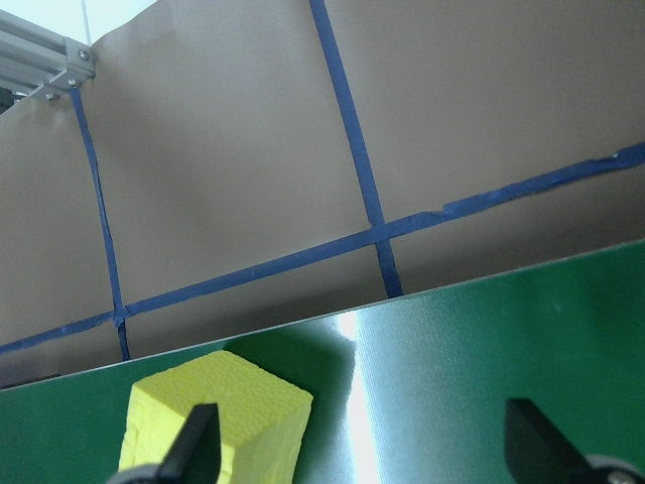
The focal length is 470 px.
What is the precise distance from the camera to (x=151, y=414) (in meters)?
0.20

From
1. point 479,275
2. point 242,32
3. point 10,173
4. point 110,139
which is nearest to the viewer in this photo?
point 479,275

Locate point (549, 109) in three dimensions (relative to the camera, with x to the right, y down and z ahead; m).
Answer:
(0.119, -0.070, 0.248)

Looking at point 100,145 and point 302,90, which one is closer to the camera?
point 302,90

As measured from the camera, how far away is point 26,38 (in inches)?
14.29

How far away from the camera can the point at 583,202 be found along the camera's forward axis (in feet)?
0.79

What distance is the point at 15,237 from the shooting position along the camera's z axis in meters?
0.47

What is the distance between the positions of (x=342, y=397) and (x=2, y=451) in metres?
0.29

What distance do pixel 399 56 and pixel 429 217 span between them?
10.1 centimetres

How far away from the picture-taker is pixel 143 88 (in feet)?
1.27

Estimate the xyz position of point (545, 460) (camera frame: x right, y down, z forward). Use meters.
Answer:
(0.056, 0.056, 0.118)

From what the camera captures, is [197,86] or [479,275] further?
[197,86]

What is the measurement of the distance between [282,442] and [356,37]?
0.24m

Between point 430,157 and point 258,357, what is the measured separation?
151 millimetres

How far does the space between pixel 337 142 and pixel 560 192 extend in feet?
0.45

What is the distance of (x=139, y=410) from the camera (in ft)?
0.68

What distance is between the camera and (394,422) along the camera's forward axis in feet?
0.68

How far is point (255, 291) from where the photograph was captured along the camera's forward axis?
33.4cm

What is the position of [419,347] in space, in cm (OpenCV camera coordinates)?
(4.1, 4.6, 20.4)

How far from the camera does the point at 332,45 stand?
0.31m

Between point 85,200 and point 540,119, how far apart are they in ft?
1.23

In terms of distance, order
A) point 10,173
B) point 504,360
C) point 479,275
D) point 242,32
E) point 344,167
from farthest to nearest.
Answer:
1. point 10,173
2. point 242,32
3. point 344,167
4. point 479,275
5. point 504,360

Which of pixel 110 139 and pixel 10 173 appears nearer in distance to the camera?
pixel 110 139
